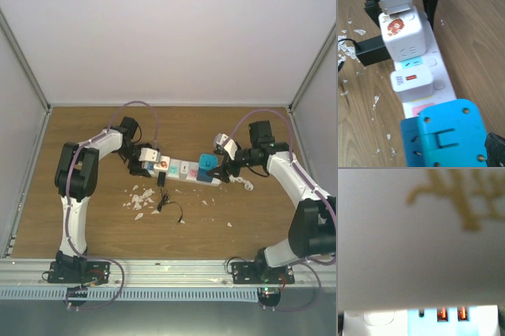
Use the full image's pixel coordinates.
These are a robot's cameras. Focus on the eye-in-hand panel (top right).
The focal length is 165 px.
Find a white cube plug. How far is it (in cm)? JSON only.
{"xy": [402, 33], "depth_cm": 22.6}
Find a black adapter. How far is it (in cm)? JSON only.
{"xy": [373, 54], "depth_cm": 25.7}
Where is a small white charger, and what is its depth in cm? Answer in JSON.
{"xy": [411, 84], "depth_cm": 20.3}
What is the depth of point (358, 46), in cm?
25.4
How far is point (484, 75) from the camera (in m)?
0.292
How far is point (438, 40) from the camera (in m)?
0.330
